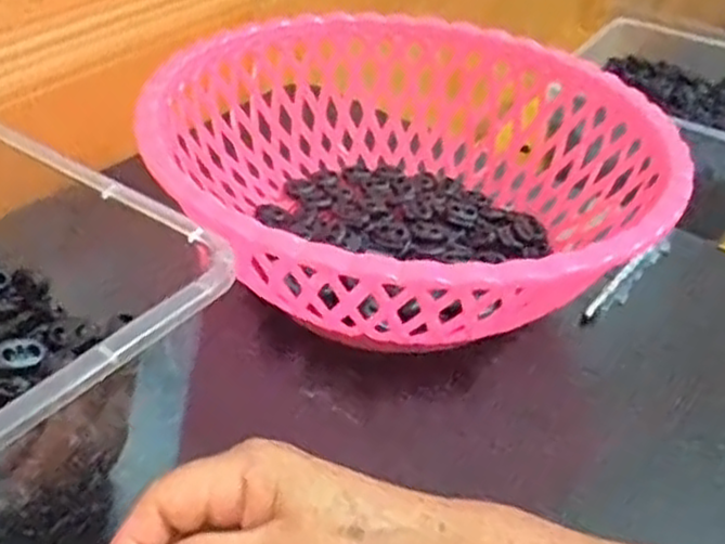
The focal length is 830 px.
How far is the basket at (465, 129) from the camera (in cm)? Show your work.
Edges: (144, 160), (693, 160)
Real size ≈ 33.4 cm
Size in pixels = 693 − 144 = 549 px
Depth = focal length × real size ÷ size in pixels = 830 × 33.4 ÷ 549 = 50.5 cm
